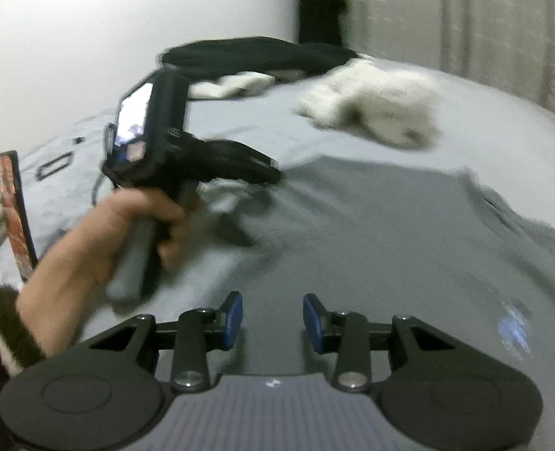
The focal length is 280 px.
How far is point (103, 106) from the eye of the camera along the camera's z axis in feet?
4.099

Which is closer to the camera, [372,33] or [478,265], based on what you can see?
[478,265]

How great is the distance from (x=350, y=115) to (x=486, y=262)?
303 millimetres

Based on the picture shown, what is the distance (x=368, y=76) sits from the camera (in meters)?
0.347

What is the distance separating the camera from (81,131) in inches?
24.70

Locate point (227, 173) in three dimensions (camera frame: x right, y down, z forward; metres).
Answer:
(-0.037, -0.039, 0.203)

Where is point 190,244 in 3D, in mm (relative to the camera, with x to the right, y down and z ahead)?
(-75, 17, 232)

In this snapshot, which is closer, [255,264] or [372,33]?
[255,264]

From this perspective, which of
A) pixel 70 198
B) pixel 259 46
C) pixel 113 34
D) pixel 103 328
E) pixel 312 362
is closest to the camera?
pixel 312 362

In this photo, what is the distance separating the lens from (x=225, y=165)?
19.9cm

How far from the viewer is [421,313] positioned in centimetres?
16.1

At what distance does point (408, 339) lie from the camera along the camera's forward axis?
0.232ft

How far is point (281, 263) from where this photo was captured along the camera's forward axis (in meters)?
0.209

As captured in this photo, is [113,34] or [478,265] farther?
[113,34]

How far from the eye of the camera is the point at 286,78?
0.752 metres

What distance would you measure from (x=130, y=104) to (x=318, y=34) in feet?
7.518

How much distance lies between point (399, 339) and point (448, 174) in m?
0.292

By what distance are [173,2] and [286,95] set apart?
4.698 feet

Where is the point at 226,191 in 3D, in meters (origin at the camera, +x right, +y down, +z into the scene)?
(-0.054, -0.037, 0.290)

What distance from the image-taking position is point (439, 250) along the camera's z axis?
0.663ft

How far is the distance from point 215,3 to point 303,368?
2.072 meters

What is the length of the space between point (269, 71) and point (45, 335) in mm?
793

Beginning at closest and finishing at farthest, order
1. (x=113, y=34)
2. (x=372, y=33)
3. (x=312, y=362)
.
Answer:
(x=312, y=362)
(x=113, y=34)
(x=372, y=33)
